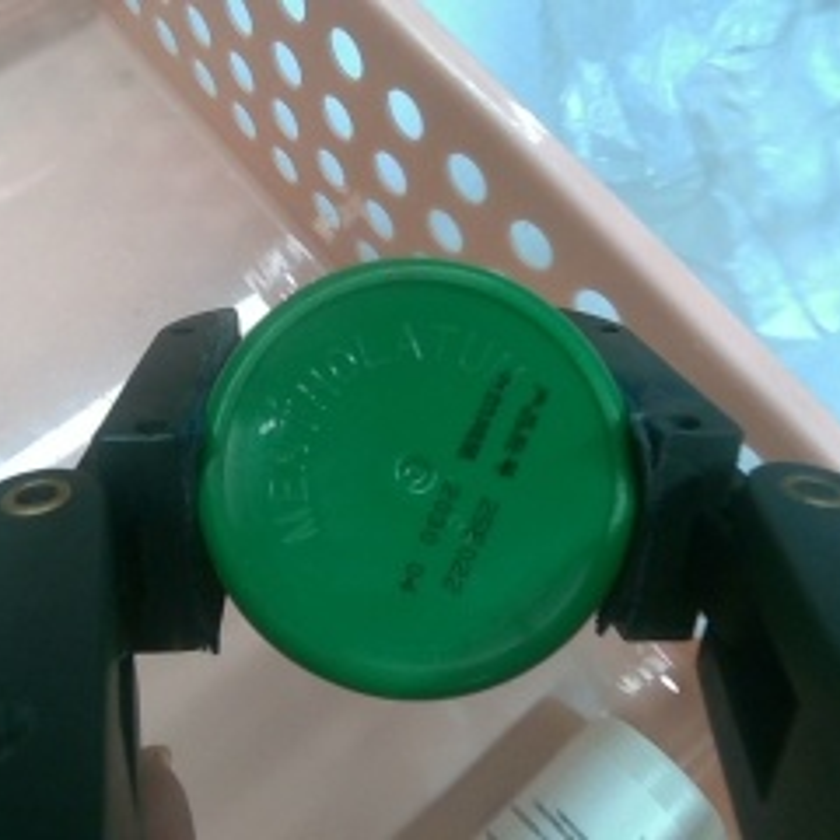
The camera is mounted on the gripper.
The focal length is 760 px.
Relative to the camera, the round green lid sits at a depth of 3.1 inches.
The physical width of the round green lid comes out to 1.7 inches.
